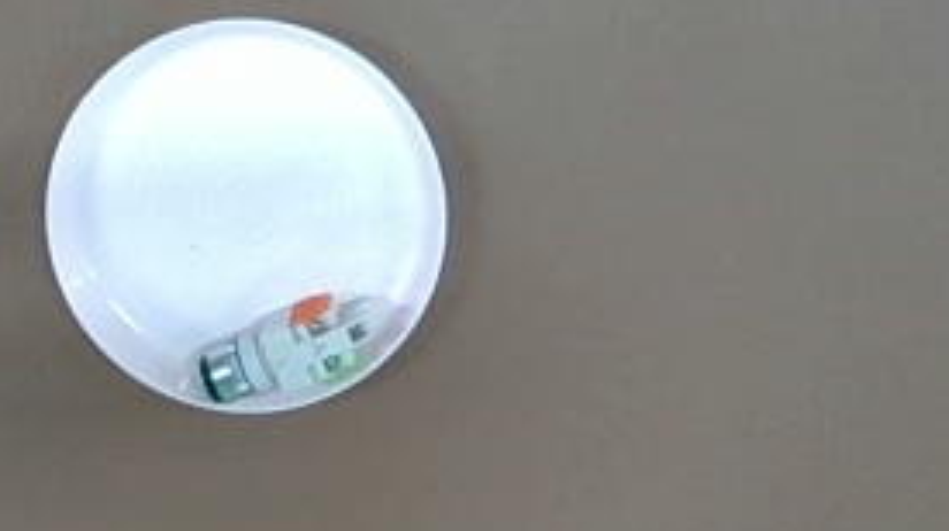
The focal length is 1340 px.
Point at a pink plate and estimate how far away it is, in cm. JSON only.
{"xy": [188, 187], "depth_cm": 62.8}
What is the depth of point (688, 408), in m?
0.639
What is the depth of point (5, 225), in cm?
63.7
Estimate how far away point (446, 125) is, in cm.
62.7
